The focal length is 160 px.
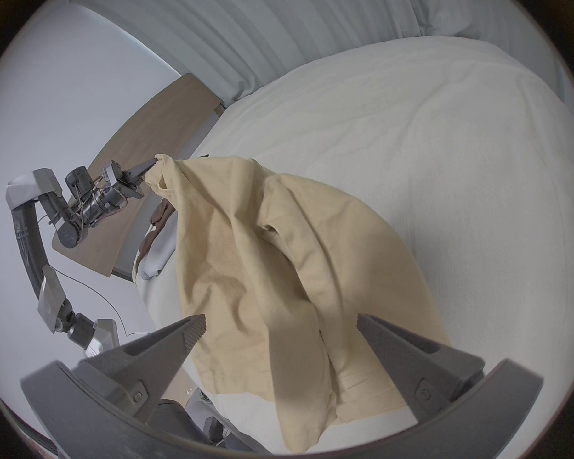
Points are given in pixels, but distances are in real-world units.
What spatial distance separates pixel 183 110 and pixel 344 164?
1.296m

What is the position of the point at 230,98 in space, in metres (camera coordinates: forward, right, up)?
(1.038, -0.437, 1.041)

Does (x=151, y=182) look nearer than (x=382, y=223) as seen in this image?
No

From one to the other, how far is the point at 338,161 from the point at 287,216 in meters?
0.160

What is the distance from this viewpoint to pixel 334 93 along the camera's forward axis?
34.4 centimetres

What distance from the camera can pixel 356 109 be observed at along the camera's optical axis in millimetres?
261

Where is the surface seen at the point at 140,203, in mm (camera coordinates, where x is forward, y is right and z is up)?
(717, -829, 153)

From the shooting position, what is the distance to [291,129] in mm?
353

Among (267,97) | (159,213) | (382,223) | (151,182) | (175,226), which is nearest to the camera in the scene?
(382,223)

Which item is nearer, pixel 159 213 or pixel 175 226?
pixel 175 226

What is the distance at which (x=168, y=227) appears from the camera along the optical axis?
429 mm

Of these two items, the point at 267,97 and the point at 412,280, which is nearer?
the point at 412,280

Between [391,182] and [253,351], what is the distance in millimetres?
245

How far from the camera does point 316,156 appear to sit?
0.843 feet

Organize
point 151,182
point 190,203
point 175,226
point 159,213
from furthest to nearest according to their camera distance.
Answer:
point 159,213 → point 175,226 → point 151,182 → point 190,203

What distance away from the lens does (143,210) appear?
2.441 ft

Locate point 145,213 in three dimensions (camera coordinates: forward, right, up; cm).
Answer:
(75.2, -82.0, 10.1)

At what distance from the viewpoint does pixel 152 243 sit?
43.5 centimetres

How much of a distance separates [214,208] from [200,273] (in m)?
0.094

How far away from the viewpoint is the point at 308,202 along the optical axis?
0.471ft

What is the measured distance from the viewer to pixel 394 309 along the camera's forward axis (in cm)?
9.6

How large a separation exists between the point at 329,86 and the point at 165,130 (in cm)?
102.8

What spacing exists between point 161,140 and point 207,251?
3.578 feet
